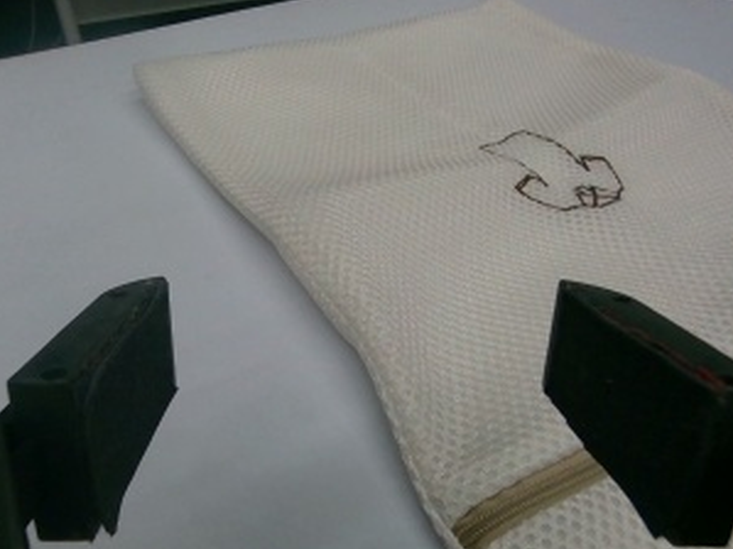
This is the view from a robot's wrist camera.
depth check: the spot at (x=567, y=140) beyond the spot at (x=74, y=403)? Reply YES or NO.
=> YES
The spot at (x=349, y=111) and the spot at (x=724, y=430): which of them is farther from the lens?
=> The spot at (x=349, y=111)
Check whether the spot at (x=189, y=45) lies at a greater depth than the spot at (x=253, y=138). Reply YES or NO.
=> YES
